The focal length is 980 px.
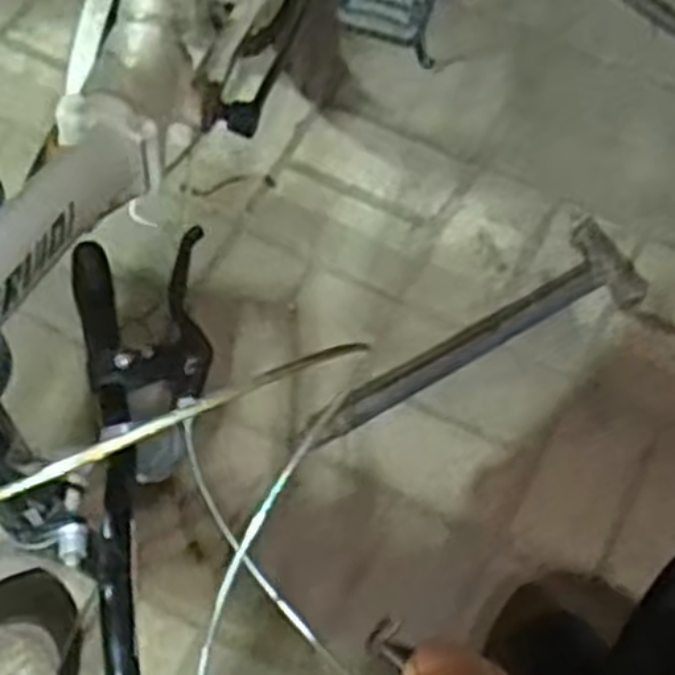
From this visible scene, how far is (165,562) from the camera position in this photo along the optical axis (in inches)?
35.85

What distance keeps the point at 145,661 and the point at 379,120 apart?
0.664m

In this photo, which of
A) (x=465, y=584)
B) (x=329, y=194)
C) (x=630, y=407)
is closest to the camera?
(x=465, y=584)

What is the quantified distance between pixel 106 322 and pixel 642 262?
58.6cm

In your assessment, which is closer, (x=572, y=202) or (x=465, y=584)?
(x=465, y=584)

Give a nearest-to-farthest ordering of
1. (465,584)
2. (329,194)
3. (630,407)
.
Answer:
(465,584) < (630,407) < (329,194)

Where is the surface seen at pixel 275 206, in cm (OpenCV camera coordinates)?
(-6.7, -13.6, 107.7)

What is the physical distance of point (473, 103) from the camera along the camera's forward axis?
44.86 inches

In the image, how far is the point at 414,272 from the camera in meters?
1.059

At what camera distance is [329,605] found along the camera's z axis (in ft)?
2.881

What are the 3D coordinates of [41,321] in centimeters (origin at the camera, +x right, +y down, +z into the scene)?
(-30.3, -1.3, 101.0)

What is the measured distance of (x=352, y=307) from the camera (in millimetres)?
1013

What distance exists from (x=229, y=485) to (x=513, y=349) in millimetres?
318

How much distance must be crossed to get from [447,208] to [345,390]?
24.5cm

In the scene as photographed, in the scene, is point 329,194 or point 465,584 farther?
point 329,194

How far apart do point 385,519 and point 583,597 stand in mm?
200

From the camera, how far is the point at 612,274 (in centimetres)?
100.8

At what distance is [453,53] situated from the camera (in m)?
1.168

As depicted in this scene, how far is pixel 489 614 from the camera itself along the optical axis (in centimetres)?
86.7

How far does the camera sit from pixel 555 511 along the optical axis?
919 millimetres

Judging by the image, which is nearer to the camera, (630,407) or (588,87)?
(630,407)

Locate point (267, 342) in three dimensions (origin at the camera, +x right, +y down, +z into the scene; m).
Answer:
(-0.072, 0.008, 1.010)

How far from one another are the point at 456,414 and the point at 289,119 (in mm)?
395
